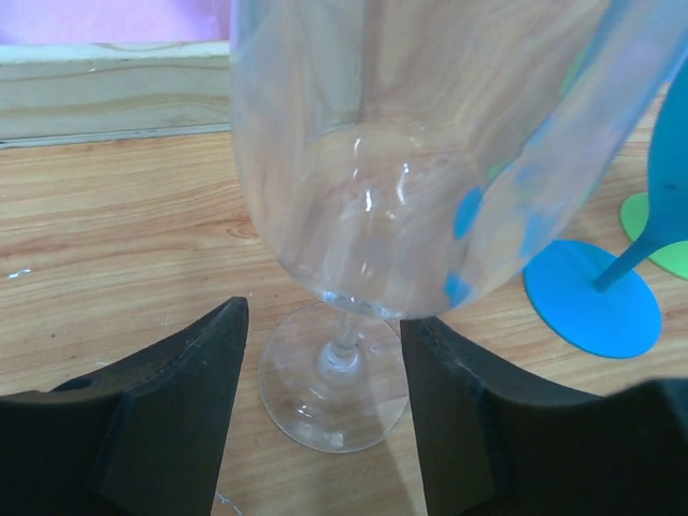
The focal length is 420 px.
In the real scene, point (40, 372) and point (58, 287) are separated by 4 cm, point to point.
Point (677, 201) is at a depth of 16 cm.
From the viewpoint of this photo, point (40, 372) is 17 cm away.
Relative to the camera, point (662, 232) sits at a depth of 18 cm.
